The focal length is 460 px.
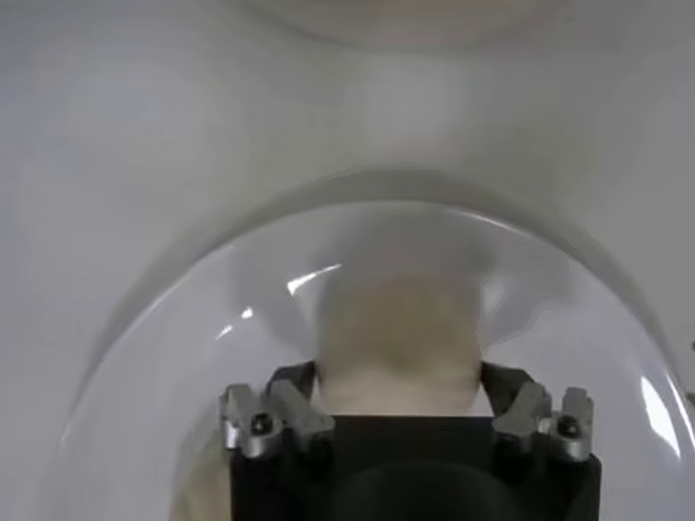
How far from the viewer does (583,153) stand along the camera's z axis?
249 millimetres

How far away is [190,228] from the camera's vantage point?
24.4 cm

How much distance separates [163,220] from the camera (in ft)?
0.801

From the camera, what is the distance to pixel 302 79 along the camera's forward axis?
0.250 m

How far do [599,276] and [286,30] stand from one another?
21.5cm

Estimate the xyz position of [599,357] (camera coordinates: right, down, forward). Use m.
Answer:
(0.132, 0.051, 0.234)

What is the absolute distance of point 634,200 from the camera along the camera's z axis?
247 millimetres

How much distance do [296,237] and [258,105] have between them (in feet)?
0.250

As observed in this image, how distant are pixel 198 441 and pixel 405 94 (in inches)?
8.19

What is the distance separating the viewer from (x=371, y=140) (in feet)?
0.812

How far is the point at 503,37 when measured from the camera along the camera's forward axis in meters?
0.252

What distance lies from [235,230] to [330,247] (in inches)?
2.03

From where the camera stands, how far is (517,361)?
23.5 centimetres

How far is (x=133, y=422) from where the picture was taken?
233 mm

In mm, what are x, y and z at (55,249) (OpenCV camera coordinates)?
(-147, -5, 243)

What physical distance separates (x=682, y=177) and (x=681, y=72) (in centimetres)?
6.1

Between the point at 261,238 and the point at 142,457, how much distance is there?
0.122 m

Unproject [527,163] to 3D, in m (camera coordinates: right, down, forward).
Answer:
(0.099, -0.053, 0.248)
